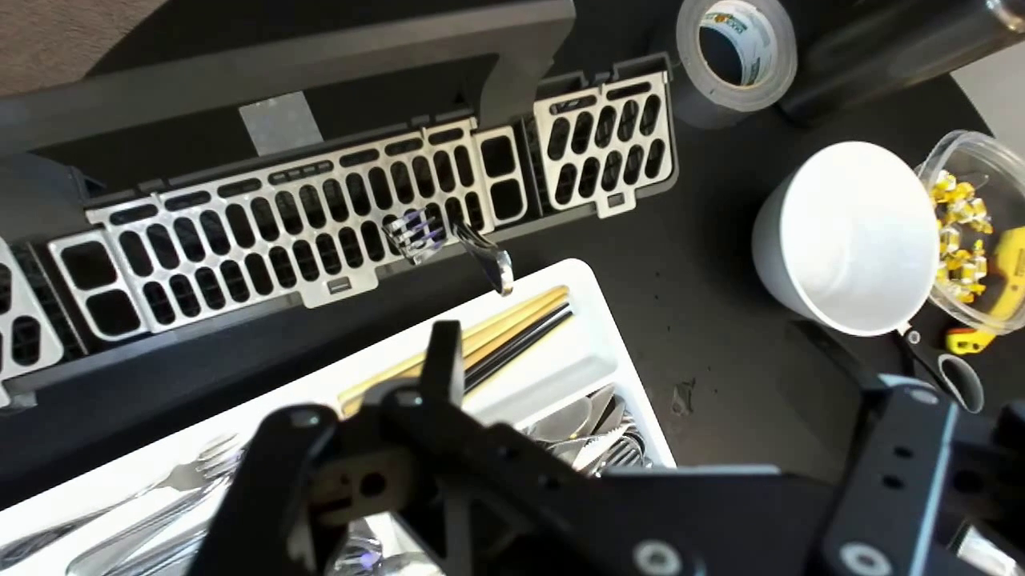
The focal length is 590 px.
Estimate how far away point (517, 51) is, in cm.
26.9
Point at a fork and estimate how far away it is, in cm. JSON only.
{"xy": [190, 474], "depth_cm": 40.9}
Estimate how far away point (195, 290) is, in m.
0.299
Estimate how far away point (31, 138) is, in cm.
20.4
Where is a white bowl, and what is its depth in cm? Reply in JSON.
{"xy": [845, 242], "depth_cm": 55.5}
